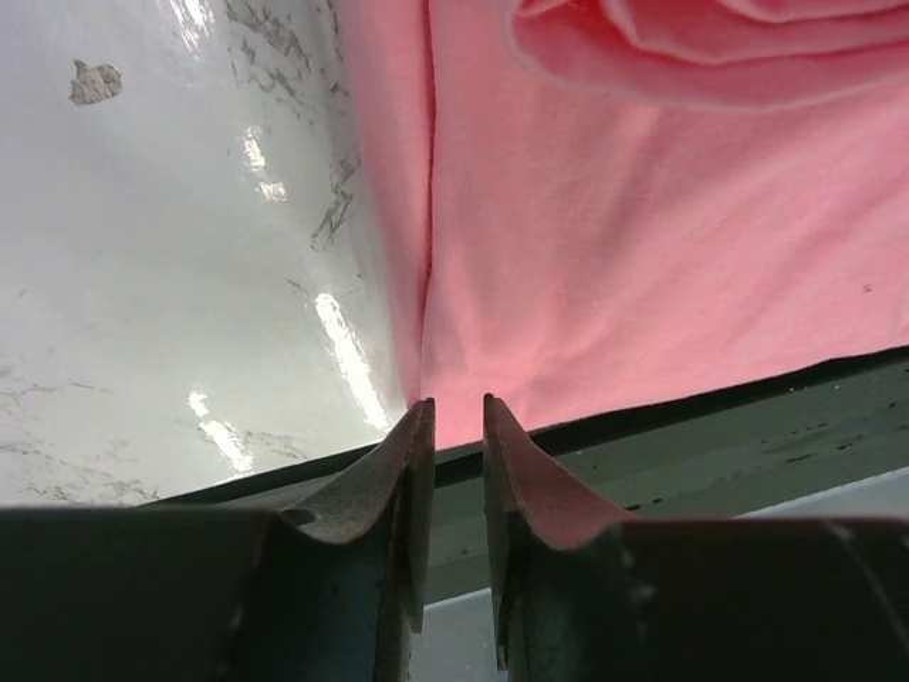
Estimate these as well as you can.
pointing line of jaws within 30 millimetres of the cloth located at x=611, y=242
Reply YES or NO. NO
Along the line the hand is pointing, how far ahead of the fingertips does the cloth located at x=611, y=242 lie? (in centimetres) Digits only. 3.4
